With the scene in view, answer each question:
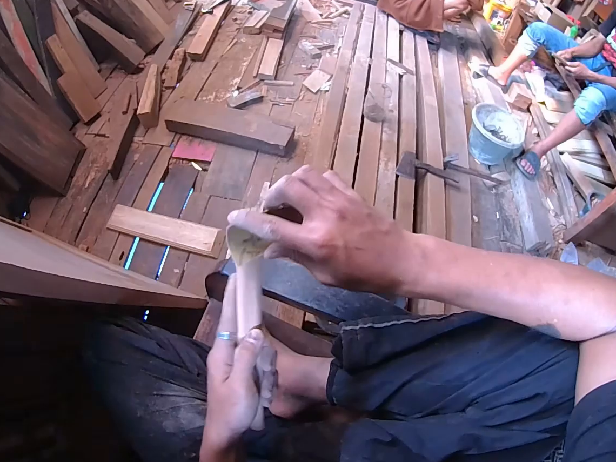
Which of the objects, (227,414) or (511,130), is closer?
(227,414)

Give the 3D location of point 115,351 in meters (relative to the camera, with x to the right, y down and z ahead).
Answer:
(-0.303, 0.187, 0.433)

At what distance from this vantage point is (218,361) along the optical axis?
1.022 ft

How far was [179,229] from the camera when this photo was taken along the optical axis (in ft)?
3.56

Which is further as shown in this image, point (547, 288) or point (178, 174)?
point (178, 174)

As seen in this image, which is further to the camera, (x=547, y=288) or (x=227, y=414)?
(x=227, y=414)

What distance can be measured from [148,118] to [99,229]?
1.751ft

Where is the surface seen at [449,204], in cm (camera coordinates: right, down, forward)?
(53.4, -10.2, 117.8)

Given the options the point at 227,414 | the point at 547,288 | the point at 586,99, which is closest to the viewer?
the point at 547,288

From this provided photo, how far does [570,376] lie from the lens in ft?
0.69

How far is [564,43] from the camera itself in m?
1.14

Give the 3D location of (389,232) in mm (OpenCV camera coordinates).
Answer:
(70, 2, 282)

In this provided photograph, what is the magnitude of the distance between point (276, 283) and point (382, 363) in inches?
7.00

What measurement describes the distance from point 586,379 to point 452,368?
157mm

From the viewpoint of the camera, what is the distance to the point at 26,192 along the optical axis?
1.08m

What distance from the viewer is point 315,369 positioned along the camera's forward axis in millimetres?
458

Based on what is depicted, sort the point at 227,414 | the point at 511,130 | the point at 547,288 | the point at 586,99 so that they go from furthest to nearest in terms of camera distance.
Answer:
the point at 511,130, the point at 586,99, the point at 227,414, the point at 547,288

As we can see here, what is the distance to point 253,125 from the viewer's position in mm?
1285

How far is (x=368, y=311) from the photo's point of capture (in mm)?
428

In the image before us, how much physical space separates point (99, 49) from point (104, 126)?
526 mm

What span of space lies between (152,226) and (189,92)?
748 mm

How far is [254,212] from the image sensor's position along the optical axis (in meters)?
0.29

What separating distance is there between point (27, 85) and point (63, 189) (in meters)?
0.53
